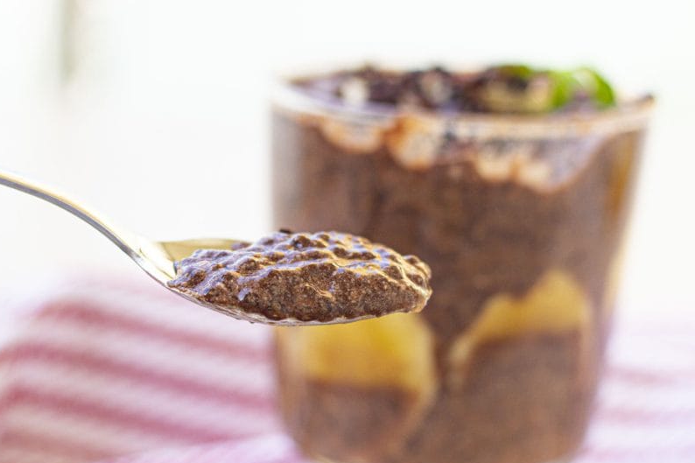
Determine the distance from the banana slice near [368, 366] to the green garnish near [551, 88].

2.8 inches.

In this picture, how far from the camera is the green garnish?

15.2 inches.

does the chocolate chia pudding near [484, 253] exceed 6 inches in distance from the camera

Yep.

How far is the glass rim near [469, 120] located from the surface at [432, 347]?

1.9 inches.

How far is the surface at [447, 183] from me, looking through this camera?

14.3 inches.

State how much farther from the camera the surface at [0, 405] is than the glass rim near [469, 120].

3.0 inches.

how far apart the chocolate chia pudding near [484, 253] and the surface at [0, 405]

5.4 inches.

